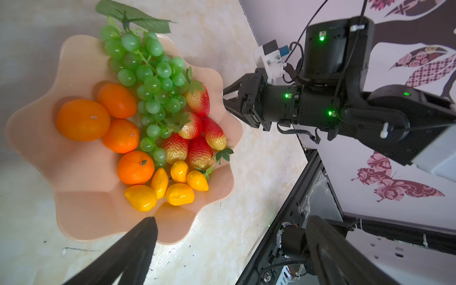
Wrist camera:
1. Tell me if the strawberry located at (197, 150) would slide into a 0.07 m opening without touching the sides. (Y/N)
Y
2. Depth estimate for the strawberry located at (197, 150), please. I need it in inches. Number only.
9.9
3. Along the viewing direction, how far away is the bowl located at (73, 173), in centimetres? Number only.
17.8
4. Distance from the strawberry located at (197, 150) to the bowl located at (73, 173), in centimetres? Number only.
14.5
